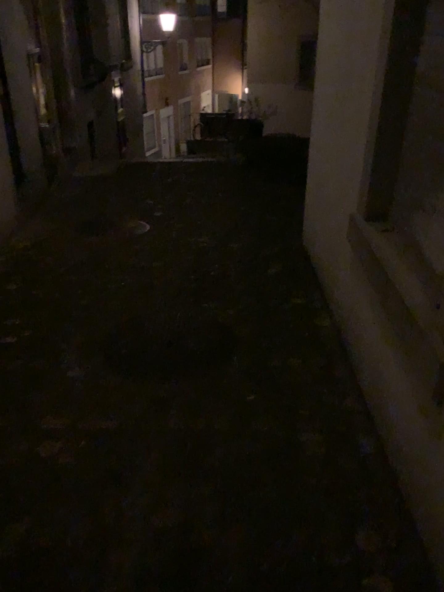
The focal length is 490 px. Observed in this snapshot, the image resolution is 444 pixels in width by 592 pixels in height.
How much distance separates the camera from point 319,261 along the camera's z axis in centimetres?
317

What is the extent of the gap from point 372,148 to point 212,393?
1.28 meters

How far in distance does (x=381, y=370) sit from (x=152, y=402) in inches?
38.9

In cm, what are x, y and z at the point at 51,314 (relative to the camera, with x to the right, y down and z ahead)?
(-100, 15, 288)

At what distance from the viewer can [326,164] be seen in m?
3.03

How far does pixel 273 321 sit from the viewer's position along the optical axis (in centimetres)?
284

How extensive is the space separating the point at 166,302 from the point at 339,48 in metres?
1.77

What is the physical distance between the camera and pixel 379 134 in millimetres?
2041

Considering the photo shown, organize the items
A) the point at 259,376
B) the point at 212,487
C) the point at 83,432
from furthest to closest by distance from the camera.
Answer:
1. the point at 259,376
2. the point at 83,432
3. the point at 212,487

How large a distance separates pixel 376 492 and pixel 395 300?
66 cm

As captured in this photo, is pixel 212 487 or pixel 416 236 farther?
pixel 416 236

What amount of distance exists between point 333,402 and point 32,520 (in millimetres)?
1265

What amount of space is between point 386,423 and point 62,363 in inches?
61.3

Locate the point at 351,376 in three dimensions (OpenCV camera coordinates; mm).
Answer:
(613, 411, 2297)

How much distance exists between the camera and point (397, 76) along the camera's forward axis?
75.6 inches

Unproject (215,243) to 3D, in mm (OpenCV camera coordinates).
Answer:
(-51, -399, 4176)

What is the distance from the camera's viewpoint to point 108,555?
146cm

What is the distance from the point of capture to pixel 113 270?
3527 mm

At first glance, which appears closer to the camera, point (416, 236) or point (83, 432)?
point (416, 236)

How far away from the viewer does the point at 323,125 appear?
9.94 ft

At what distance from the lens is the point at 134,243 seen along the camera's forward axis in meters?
4.14

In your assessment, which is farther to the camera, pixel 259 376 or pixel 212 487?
pixel 259 376

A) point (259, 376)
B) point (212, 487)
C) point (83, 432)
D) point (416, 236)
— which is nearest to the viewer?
point (212, 487)
